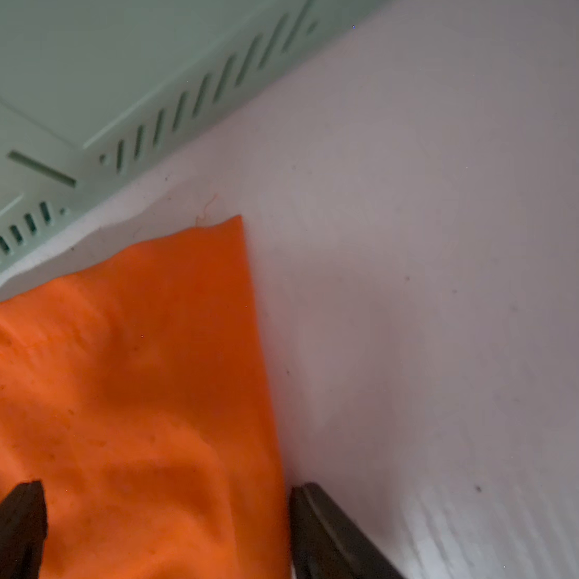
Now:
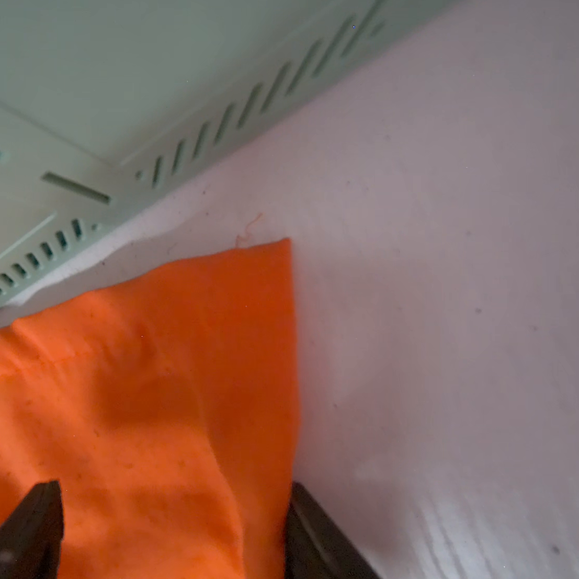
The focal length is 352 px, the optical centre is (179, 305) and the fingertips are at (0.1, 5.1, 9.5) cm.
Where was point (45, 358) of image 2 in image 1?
[17, 343]
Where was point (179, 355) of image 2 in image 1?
[148, 333]
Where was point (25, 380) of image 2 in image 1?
out of view
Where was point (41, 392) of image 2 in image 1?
[14, 376]
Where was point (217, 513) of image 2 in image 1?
[188, 485]
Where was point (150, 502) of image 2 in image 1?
[122, 478]
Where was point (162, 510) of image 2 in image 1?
[133, 485]
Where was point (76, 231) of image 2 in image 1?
[44, 215]
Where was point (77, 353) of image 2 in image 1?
[49, 337]
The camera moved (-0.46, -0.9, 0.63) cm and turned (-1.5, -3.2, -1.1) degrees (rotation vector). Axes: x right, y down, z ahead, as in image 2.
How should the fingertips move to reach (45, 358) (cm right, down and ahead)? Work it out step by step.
Same point in image 1: (17, 343)
Lens distortion: small
Corrected for the turn = (17, 343) rotated by (1.5, 3.2, 1.1) degrees = (40, 330)
Shift in y = 330 - 358 = -28 px
Pixels from centre = 330 - 305 = 25 px
Depth = (focal length * move down - pixels from centre * move ahead) / shift = (352 * (-0.9) - 25 * 0.63) / (-28) = (-316.8 - 15.75) / (-28) = -332.55 / (-28) = 11.9 cm
Right of the camera = (x - centre x) * depth / focal length = (45 - 179) * 11.9 / 352 = -4.5 cm
Down from the camera = (y - centre y) * depth / focal length = (358 - 305) * 11.9 / 352 = 1.8 cm
From the fingertips = (right, down, depth) - fingertips = (-4.5, 1.8, 11.9) - (0.1, 5.1, 9.5) = (-4.6, -3.3, 2.4) cm
Between the fingers? no
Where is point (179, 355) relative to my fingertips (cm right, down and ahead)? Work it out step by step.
Same point in image 1: (148, 333)
Lens distortion: small
Corrected for the turn = (148, 333) rotated by (1.5, 3.2, 1.1) degrees = (167, 323)
Shift in y = 323 - 355 = -32 px
Pixels from centre = 323 - 305 = 18 px
Depth = (focal length * move down - pixels from centre * move ahead) / shift = (352 * (-0.9) - 18 * 0.63) / (-32) = (-316.8 - 11.34) / (-32) = -328.14 / (-32) = 10.3 cm
Right of the camera = (x - centre x) * depth / focal length = (179 - 179) * 10.3 / 352 = 0.0 cm
Down from the camera = (y - centre y) * depth / focal length = (355 - 305) * 10.3 / 352 = 1.5 cm
From the fingertips = (right, down, depth) - fingertips = (0.0, 1.5, 10.3) - (0.1, 5.1, 9.5) = (-0.1, -3.6, 0.8) cm
Between the fingers? no
